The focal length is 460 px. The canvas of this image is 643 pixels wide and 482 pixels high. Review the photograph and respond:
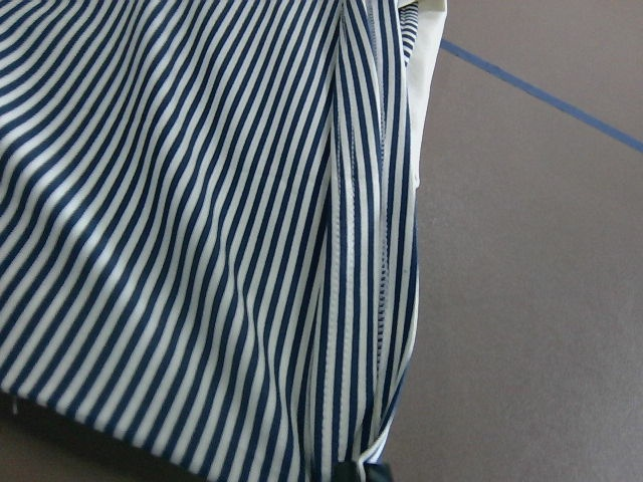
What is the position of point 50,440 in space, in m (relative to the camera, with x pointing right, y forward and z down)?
(-0.088, 0.149, 0.065)

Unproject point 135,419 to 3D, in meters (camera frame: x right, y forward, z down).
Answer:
(-0.063, 0.155, 0.060)

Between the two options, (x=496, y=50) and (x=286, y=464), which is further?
(x=496, y=50)

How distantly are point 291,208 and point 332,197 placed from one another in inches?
0.71

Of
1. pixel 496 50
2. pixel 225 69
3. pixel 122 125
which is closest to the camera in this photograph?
pixel 122 125

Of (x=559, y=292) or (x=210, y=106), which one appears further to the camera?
(x=559, y=292)

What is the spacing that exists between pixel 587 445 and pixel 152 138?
0.755 ft

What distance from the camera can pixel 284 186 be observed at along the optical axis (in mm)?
206

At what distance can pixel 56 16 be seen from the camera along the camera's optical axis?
0.221 meters

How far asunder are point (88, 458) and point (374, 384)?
0.321 ft

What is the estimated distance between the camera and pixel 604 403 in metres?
0.214

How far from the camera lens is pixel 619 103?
13.19 inches

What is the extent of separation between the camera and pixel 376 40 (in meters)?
0.240

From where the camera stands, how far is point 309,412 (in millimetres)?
167

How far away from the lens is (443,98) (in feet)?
0.930

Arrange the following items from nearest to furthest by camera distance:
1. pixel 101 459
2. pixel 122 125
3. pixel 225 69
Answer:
pixel 101 459
pixel 122 125
pixel 225 69

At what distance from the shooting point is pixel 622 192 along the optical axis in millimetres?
289

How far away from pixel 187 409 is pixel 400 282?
91 mm

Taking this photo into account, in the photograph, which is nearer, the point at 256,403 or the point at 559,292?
the point at 256,403

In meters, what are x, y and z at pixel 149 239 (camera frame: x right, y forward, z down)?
(-0.068, 0.183, 0.000)

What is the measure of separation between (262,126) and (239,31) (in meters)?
0.059

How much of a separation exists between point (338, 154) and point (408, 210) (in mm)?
42

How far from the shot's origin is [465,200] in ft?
0.817
